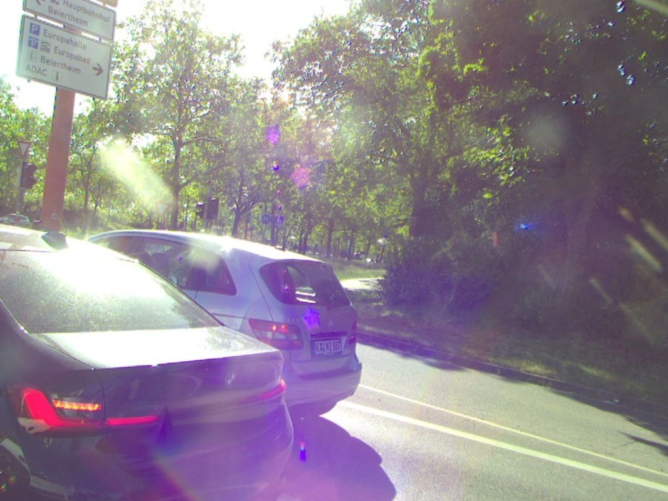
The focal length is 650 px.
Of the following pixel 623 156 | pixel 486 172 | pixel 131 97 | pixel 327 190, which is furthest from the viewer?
pixel 131 97

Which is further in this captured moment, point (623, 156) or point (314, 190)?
point (314, 190)

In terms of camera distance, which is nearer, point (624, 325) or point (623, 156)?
point (623, 156)

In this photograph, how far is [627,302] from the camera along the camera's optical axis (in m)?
13.9

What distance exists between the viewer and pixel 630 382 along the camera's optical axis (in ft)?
37.1

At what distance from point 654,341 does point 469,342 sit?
334 cm

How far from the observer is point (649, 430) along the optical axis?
8.56 meters

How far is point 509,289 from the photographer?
16.1m

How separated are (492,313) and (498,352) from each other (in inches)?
107

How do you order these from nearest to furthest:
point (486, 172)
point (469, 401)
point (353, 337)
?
point (353, 337), point (469, 401), point (486, 172)

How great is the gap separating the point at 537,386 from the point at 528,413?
2.77 meters

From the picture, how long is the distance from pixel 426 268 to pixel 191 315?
49.3 ft

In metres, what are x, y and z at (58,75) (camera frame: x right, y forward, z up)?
(-5.54, 12.60, 3.38)

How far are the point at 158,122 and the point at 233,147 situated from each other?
241 inches

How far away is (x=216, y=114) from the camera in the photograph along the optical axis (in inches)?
1283

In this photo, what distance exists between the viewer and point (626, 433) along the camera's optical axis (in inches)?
318

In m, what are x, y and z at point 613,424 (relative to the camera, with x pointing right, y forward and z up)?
(3.56, 8.62, -2.15)

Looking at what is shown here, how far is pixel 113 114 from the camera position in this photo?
117ft

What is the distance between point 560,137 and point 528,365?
13.1ft

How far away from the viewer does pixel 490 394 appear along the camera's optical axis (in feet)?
31.1

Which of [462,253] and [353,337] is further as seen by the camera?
[462,253]

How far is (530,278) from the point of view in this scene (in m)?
16.0

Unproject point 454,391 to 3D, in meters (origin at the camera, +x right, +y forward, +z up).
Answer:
(1.68, 9.25, -1.91)
